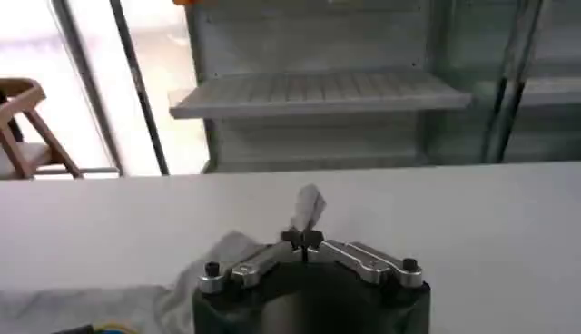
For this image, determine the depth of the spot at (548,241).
26.6 centimetres.
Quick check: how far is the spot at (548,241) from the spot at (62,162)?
177.9 centimetres.
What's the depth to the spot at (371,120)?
125.5 centimetres.
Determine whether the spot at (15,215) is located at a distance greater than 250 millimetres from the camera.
Yep.
